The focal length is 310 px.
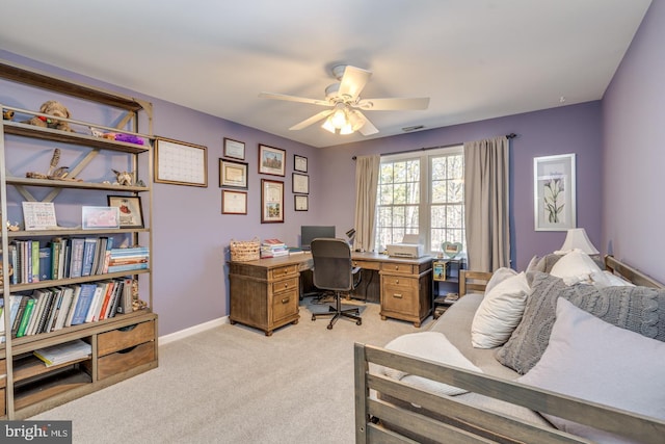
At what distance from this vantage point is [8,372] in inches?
72.6

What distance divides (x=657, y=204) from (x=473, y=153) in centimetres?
228

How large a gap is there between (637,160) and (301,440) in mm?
2705

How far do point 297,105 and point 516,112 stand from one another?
2.52m

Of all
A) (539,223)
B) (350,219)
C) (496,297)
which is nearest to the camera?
(496,297)

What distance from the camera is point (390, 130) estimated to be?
13.8 ft

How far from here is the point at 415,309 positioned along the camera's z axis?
139 inches

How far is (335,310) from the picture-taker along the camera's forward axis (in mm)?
3893

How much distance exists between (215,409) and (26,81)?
106 inches

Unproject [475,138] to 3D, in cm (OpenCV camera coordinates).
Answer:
(179, -104, 384)

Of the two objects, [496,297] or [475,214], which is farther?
[475,214]

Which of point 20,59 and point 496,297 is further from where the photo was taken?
point 20,59

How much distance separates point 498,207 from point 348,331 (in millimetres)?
2272

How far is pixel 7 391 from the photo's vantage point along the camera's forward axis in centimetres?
185

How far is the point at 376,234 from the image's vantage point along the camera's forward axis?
4695 mm

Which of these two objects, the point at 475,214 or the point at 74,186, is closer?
the point at 74,186

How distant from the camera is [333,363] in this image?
2.62m

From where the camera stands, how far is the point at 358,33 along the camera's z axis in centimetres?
198

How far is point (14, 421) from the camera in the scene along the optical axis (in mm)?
1844

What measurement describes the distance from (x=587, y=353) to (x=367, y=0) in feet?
6.24

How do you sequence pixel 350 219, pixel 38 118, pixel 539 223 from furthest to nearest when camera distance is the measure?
pixel 350 219 > pixel 539 223 > pixel 38 118

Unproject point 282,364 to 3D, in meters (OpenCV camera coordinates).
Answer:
(-0.43, 1.21, 2.61)

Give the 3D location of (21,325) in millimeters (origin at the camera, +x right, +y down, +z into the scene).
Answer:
(-2058, 687, 2023)
